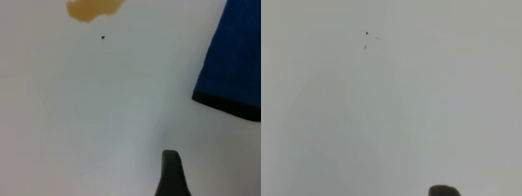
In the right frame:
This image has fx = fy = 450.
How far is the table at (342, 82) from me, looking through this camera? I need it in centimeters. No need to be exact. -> I'd say 54 cm.
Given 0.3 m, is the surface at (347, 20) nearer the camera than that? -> No
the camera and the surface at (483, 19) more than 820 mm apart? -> No
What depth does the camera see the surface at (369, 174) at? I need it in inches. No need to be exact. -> About 19 in from the camera.
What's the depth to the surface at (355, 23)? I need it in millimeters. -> 586 mm from the camera.
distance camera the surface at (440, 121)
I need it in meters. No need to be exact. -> That's 0.52 m.
